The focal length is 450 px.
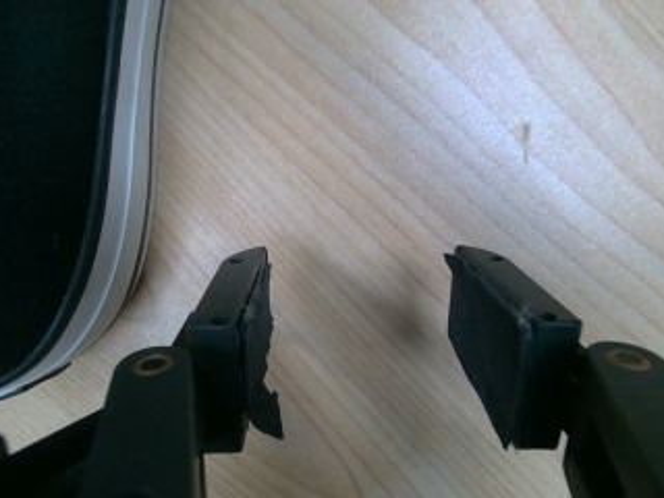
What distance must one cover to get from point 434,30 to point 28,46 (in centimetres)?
9.0

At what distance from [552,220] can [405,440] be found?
71mm

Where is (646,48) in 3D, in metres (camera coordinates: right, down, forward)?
(0.082, -0.052, 0.118)

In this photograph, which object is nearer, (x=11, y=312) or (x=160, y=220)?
(x=11, y=312)

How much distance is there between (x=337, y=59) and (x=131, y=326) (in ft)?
0.29

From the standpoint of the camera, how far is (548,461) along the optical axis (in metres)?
0.12

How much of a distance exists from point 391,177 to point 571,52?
57mm

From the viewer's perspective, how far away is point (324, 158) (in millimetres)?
117

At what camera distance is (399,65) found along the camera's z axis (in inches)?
4.56

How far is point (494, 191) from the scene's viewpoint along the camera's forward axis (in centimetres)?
11.9

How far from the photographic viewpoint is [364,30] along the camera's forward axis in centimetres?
11.5

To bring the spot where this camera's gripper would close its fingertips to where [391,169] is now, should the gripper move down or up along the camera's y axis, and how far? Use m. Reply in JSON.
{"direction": "up", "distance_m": 0.027}

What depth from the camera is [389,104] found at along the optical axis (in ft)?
0.38

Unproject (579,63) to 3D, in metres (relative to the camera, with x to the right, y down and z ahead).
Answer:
(0.064, -0.048, 0.117)

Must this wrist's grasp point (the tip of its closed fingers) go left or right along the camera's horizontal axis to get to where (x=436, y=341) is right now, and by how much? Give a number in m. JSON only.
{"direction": "right", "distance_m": 0.022}

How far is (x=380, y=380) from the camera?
0.401 feet

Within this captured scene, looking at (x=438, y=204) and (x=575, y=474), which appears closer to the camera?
(x=575, y=474)

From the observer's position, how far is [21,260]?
0.241 feet

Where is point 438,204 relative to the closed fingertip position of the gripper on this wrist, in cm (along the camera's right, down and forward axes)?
(2.1, -1.8, 0.6)

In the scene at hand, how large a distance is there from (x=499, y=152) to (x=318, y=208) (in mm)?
49

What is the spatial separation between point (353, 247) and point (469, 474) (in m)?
0.07

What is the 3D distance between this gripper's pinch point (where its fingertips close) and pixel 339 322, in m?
0.02

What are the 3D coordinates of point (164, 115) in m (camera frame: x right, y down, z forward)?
(-0.043, -0.034, 0.114)

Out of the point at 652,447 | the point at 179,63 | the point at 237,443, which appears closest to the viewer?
the point at 652,447

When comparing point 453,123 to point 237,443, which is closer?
point 237,443

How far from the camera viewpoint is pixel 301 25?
114mm

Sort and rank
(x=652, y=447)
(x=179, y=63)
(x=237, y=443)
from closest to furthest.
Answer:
(x=652, y=447)
(x=237, y=443)
(x=179, y=63)
